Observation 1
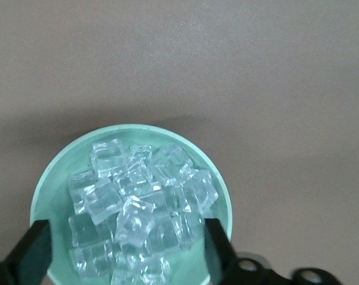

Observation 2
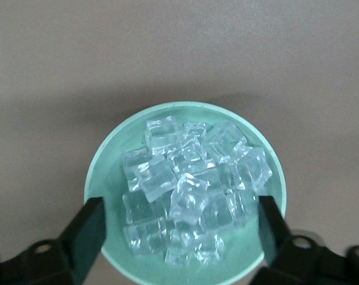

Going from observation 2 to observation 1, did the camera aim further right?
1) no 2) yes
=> 2)
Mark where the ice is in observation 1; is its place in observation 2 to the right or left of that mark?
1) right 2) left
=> 1)
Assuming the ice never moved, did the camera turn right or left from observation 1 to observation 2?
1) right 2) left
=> 2)
